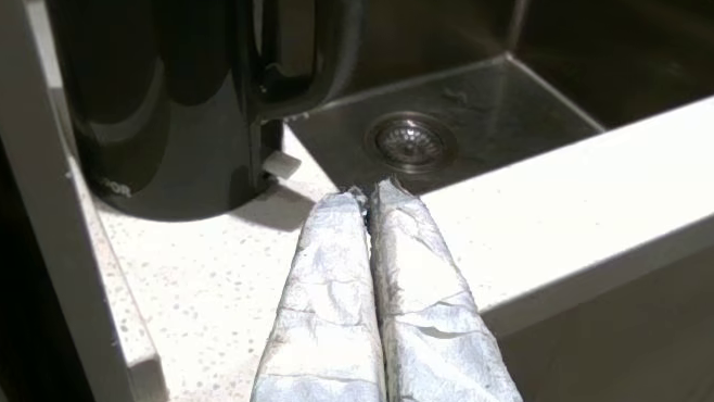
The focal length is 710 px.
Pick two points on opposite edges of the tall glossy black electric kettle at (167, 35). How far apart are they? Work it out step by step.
Real span ≈ 16.4 cm
Edge pixels: (54, 35), (358, 35)
Span in the image = 358 − 54 = 304 px
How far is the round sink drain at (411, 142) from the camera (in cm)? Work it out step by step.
Real span ≈ 10.5 cm
Edge pixels: (370, 132), (453, 153)
Span in the image = √((453 − 370)² + (153 − 132)²) = 86 px
Distance = focal length × real span / span in the image = 710 × 10.5 / 86 = 86.7 cm
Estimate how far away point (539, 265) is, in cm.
43.6
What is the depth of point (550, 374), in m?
0.59
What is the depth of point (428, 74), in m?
0.97
